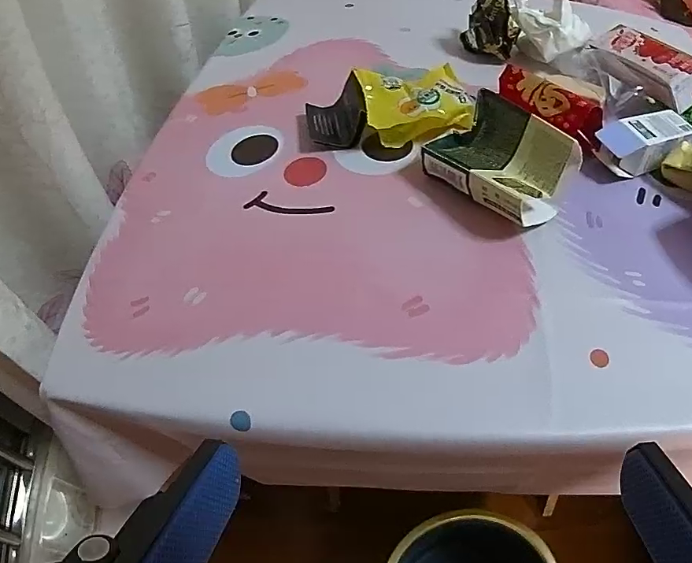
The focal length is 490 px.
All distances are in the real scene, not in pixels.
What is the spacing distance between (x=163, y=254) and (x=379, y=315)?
0.170 m

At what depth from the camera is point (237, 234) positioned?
347 millimetres

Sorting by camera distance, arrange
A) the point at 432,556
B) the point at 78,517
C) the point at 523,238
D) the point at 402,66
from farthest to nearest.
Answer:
the point at 432,556 → the point at 78,517 → the point at 402,66 → the point at 523,238

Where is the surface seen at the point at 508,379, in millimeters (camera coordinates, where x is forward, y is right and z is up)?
(261, 92, -56)

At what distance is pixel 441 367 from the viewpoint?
0.270m

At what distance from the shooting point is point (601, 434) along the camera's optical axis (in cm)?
23.5

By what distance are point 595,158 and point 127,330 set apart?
39.1 cm

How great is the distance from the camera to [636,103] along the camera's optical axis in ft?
1.236

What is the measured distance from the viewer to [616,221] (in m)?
0.323

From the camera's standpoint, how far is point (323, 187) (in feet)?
1.202

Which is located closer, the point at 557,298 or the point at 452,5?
the point at 557,298

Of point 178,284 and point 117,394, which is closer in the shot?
point 117,394

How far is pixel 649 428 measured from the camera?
23.1 centimetres

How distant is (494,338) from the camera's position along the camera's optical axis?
27.7 cm

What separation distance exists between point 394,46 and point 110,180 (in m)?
0.346

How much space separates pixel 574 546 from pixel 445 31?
34.51 inches

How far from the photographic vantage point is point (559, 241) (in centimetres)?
31.5

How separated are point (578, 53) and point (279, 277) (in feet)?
1.255

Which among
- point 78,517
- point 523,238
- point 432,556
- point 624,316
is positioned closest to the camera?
point 624,316

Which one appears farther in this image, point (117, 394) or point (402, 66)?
point (402, 66)

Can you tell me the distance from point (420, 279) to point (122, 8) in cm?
47.2

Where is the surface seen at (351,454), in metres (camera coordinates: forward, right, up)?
(0.263, 0.001, -0.098)

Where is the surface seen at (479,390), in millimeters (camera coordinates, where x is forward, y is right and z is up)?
(259, 74, -61)
